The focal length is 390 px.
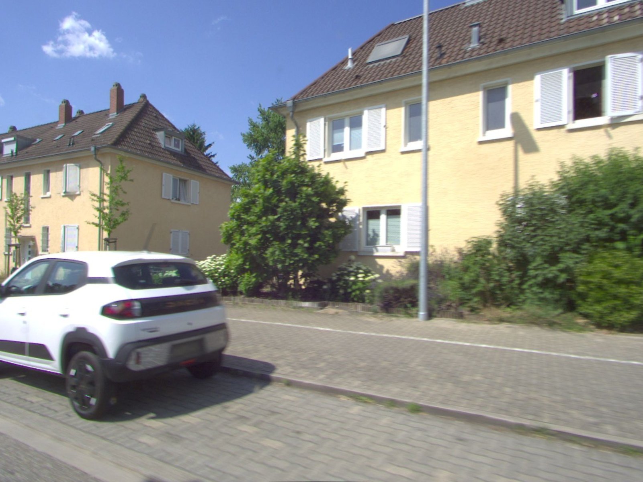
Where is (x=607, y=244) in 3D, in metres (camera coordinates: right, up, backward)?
(5.51, -0.07, -7.71)

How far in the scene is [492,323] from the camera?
7803 millimetres

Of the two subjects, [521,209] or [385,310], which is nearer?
[521,209]

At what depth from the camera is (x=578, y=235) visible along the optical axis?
7.31 metres

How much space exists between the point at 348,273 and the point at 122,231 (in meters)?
13.1

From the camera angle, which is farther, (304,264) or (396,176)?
(396,176)

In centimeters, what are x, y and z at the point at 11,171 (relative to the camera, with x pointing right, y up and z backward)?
(-1777, 381, -2237)

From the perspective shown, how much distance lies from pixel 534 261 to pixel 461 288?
164 centimetres

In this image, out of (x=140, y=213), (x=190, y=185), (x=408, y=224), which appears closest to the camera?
(x=408, y=224)

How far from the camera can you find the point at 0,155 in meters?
25.0

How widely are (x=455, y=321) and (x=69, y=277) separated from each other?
680cm

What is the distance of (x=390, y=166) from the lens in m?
11.7

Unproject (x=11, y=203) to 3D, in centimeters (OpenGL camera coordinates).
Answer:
(-1771, 206, -2228)

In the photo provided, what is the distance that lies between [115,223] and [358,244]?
9958mm

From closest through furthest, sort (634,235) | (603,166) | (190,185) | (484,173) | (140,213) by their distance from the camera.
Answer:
(634,235) → (603,166) → (484,173) → (140,213) → (190,185)

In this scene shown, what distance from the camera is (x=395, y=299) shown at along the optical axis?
8936 mm

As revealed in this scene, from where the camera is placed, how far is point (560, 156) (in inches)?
375

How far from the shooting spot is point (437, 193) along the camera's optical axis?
10995mm

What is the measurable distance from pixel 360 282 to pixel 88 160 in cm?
1604

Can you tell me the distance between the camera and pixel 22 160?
68.9ft

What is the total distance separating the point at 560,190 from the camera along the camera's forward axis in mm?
7976

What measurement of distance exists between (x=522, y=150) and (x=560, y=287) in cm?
377

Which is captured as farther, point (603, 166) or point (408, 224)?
point (408, 224)
